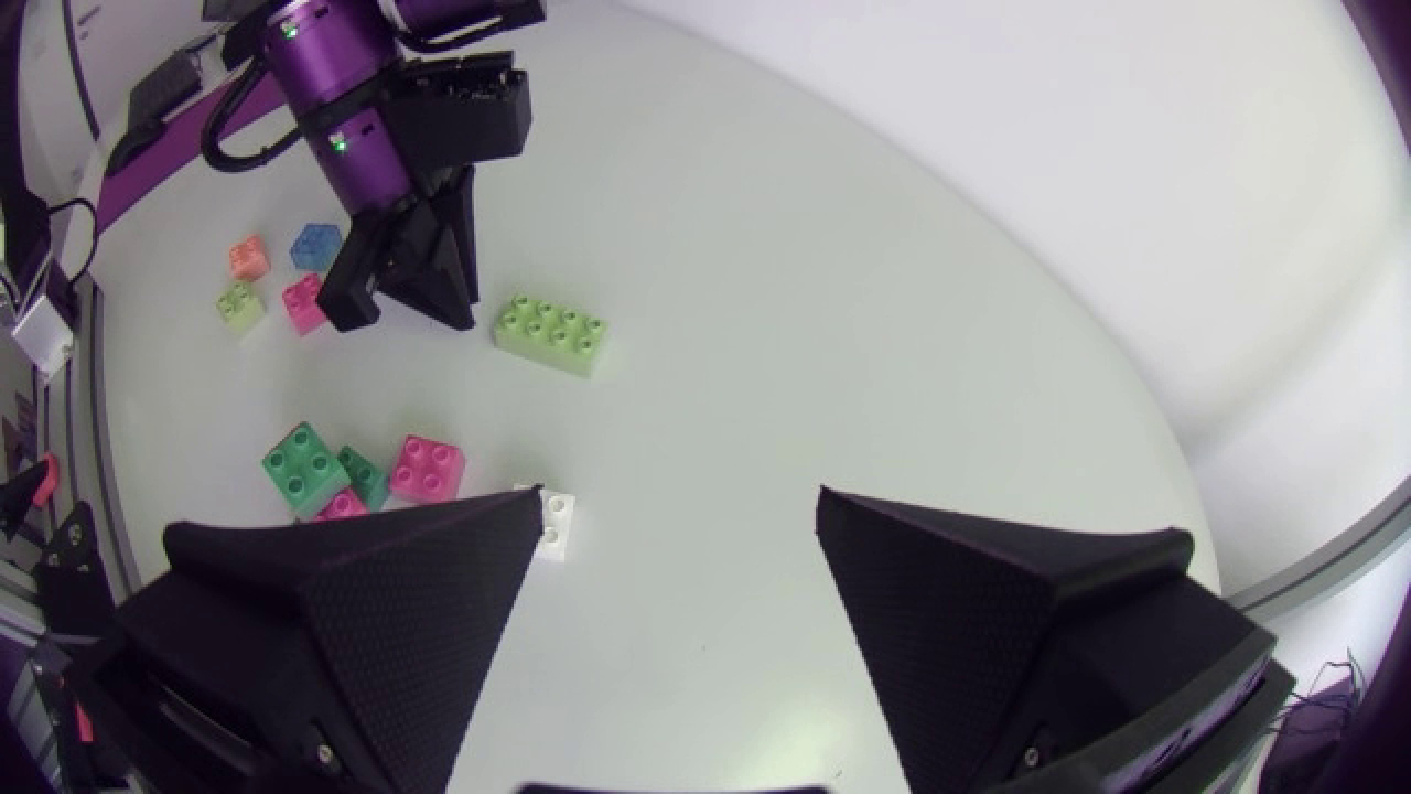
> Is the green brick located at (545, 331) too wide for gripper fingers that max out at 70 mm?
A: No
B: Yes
A
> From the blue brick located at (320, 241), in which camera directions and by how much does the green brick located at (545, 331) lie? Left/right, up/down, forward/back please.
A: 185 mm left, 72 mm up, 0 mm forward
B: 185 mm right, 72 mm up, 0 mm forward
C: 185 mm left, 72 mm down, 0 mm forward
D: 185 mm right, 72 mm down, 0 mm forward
D
